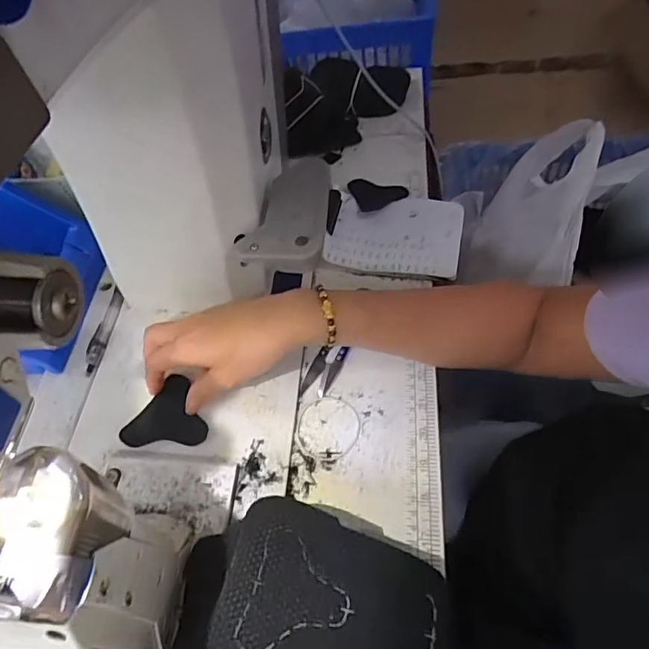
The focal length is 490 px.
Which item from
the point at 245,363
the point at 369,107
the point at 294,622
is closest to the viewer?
the point at 294,622

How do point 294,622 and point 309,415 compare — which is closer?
point 294,622

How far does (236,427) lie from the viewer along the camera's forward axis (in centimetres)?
40.3

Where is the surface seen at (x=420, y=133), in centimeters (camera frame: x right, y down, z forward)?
(11.2, -22.2, 57.4)

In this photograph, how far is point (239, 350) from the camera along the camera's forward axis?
1.159ft

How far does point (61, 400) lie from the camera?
0.424 meters

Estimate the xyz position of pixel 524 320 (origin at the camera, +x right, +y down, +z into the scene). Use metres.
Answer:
(0.159, -0.003, 0.393)

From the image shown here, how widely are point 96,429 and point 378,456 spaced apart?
228mm

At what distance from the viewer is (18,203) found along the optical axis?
1.514 ft

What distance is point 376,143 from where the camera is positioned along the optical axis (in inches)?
23.02

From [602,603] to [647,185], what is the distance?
501 mm

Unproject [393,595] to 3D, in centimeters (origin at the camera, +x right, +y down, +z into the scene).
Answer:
(4.0, 15.8, 28.8)

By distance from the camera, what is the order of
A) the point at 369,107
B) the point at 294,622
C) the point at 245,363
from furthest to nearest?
the point at 369,107
the point at 245,363
the point at 294,622

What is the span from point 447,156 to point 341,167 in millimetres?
268

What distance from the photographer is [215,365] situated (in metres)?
0.358

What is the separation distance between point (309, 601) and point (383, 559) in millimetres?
50

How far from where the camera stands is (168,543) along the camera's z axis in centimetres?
32.6

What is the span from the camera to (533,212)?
496mm

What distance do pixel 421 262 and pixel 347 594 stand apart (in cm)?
29.6

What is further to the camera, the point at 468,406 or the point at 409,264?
the point at 468,406

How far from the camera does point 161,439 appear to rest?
15.53 inches

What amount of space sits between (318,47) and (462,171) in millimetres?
575

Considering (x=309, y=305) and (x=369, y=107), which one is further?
(x=369, y=107)
